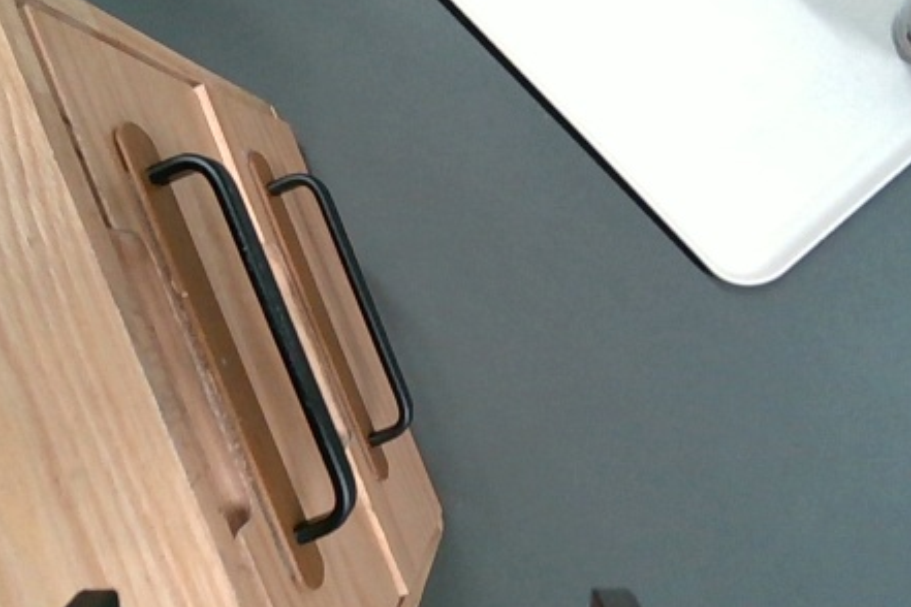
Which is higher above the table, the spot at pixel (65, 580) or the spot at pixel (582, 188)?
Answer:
The spot at pixel (65, 580) is higher.
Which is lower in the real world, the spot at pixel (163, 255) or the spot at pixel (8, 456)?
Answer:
The spot at pixel (163, 255) is lower.
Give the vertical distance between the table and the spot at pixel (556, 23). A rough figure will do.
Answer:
Its height is 0 centimetres.
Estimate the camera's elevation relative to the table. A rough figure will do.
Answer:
It's 58 centimetres up.
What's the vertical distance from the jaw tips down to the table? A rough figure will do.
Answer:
I'd estimate 44 centimetres.
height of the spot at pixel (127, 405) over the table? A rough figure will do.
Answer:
Its height is 33 centimetres.
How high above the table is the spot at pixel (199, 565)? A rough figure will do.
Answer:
It's 34 centimetres up.
